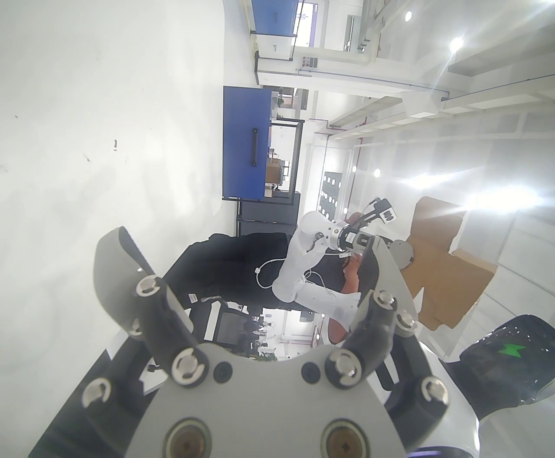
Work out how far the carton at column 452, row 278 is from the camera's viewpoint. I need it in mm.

Roughly 351 millimeters

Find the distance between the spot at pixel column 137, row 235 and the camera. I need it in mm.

Roughly 266 millimeters

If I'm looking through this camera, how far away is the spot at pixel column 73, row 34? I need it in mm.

Roughly 148 millimeters

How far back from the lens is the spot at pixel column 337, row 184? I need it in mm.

Roughly 7232 millimeters

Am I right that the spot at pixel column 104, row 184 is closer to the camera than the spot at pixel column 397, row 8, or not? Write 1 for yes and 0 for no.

1

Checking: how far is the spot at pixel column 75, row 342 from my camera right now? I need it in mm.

Roughly 176 millimeters

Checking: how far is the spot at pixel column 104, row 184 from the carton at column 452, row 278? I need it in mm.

Roughly 530 millimeters

